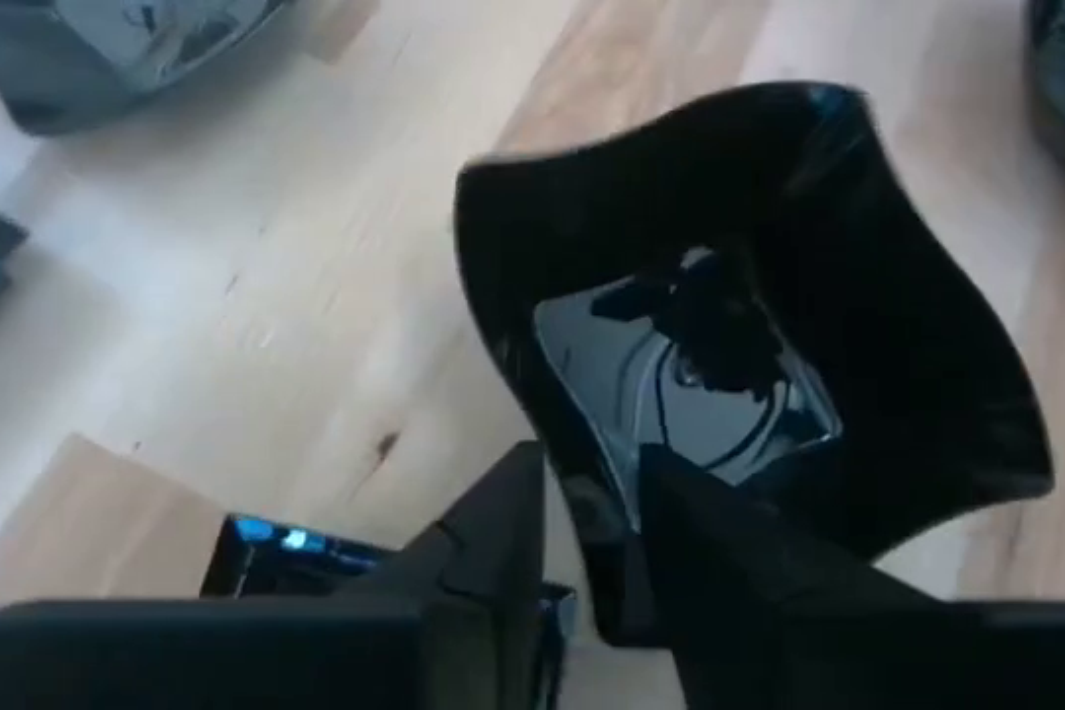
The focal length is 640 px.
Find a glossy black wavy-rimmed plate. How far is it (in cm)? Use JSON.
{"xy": [734, 316], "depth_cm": 11.8}
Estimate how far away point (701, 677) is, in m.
0.08
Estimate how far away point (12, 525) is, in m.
0.12
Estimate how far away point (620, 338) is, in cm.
11.5
